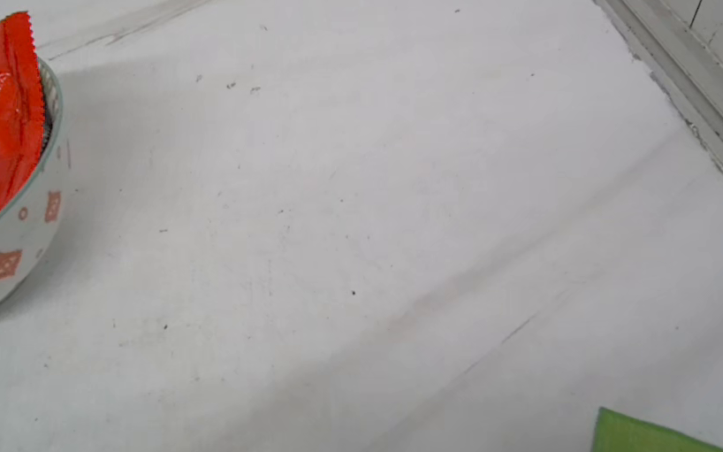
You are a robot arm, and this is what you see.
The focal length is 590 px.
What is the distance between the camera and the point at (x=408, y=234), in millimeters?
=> I'd estimate 224 mm.
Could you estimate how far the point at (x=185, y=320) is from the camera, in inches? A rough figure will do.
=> Roughly 8 in from the viewpoint.
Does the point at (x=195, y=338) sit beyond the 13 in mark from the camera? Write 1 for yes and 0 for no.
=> 0
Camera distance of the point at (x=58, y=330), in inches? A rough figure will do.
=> It's 8 in away.
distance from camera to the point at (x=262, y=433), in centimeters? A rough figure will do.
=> That's 18 cm.
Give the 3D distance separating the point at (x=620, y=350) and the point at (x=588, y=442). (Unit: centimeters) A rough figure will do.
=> That's roughly 3 cm.
